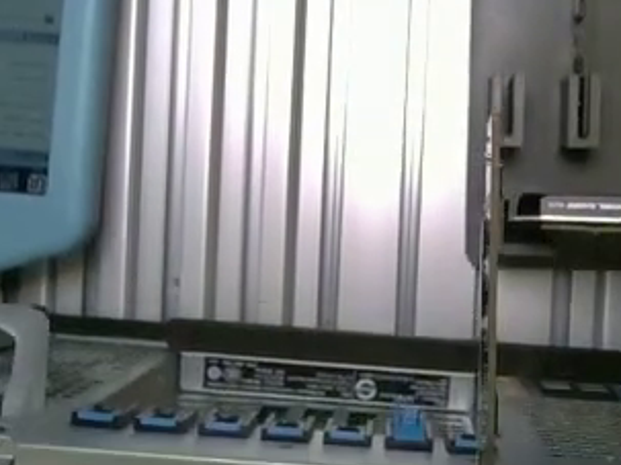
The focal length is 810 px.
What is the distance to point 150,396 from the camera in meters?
0.356

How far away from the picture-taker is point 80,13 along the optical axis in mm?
388

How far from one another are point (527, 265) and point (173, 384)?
18.1 centimetres

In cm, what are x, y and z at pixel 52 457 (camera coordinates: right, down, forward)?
(-7.6, 6.7, 25.2)

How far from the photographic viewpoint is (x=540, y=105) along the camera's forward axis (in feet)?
1.265

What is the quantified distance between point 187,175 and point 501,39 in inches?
6.72

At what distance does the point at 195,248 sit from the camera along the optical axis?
0.420 metres

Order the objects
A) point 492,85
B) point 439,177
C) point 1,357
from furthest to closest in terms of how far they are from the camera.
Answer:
point 439,177 → point 492,85 → point 1,357

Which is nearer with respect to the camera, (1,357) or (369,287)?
(1,357)

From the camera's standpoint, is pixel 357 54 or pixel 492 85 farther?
pixel 357 54

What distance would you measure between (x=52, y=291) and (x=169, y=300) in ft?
0.194

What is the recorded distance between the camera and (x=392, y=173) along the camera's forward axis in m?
0.408

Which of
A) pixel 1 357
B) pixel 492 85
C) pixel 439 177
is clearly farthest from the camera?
pixel 439 177

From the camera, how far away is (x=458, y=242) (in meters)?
0.403

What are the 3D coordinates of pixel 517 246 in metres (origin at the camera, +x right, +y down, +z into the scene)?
(0.095, 0.007, 0.362)

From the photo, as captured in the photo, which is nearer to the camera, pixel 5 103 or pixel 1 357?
pixel 1 357

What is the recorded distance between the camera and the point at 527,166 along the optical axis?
387 mm

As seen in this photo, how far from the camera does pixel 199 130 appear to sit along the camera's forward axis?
0.417m

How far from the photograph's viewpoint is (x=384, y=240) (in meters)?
0.409

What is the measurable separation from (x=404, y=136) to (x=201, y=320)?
0.446ft

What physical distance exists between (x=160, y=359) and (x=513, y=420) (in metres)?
0.166

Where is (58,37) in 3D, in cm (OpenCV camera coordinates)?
(-11.6, -9.1, 39.1)

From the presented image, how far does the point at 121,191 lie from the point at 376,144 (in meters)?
0.130
